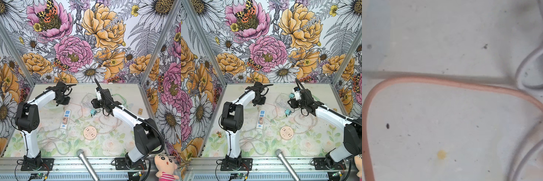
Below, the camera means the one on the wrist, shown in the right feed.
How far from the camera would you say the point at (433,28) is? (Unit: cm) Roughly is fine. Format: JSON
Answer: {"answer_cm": 15}
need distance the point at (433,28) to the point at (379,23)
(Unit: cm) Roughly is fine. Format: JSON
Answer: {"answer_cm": 3}
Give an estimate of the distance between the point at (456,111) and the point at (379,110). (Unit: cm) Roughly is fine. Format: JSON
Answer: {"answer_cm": 5}
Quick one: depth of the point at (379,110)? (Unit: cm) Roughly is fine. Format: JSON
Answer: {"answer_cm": 15}
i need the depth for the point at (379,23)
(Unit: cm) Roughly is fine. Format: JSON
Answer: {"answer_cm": 14}
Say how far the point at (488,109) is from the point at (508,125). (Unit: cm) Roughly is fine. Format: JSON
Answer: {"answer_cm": 2}
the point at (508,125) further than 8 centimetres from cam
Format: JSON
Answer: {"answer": true}
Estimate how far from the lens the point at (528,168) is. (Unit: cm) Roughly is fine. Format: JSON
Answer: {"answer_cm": 19}
